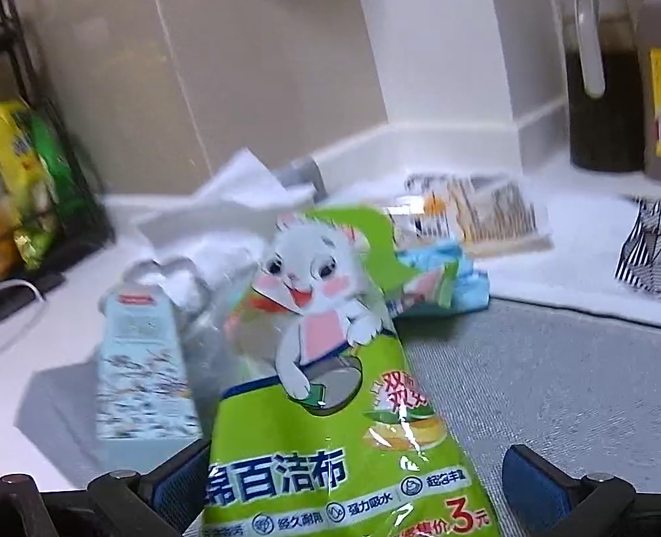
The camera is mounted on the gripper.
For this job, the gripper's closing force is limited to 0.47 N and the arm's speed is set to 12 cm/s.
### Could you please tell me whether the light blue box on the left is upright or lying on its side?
The light blue box appears to be standing upright.

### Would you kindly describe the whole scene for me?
The photo shows a cluttered white counter with a grey mat, against a tiled wall. A bright green packet with a white cartoon animal stands out in front, with a light blue box to its left and assorted wrappers behind it. A jug of dark liquid stands at the back right, and a dark rack with colourful packets is on the left.

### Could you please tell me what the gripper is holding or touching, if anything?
There is a green packet with a white cartoon animal between the gripper's jaws, though it is not clear whether they are touching it.

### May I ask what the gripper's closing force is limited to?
0.47 N

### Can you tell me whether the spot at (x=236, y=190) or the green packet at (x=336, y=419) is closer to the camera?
the green packet

